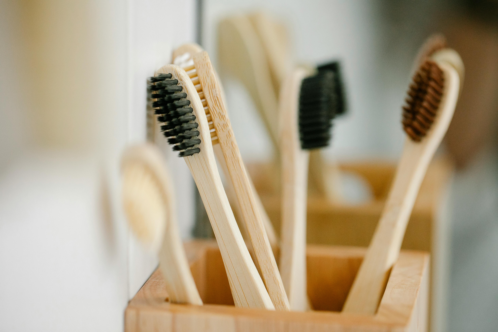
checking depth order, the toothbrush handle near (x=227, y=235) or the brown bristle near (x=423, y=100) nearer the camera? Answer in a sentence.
The toothbrush handle sits closer.
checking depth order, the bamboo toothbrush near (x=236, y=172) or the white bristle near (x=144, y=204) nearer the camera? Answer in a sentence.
The white bristle sits closer.
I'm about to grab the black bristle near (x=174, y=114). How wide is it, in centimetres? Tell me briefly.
Around 1.1 centimetres across.
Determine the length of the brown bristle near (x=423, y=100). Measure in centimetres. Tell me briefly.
Around 3.2 centimetres, longest side.
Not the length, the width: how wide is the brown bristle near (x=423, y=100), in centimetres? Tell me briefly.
1.2 centimetres or so.
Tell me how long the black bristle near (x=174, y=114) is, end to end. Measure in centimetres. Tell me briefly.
Best guess, 2.7 centimetres.
